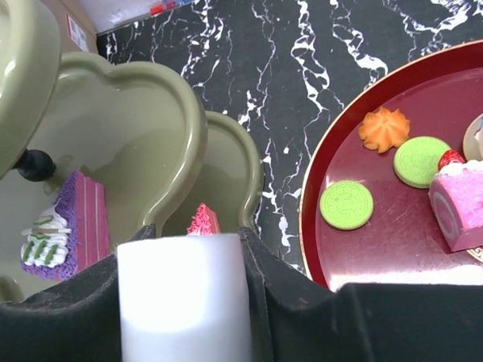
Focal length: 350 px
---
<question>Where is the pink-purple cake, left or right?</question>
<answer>left</answer>
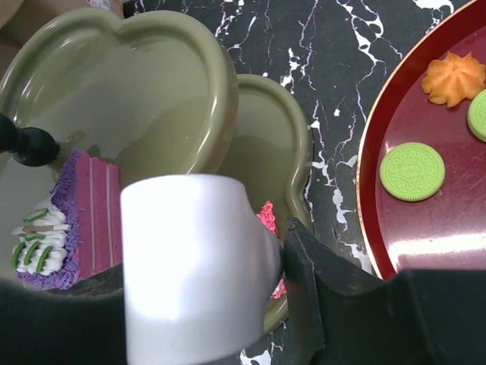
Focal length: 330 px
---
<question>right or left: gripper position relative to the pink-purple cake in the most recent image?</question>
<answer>right</answer>
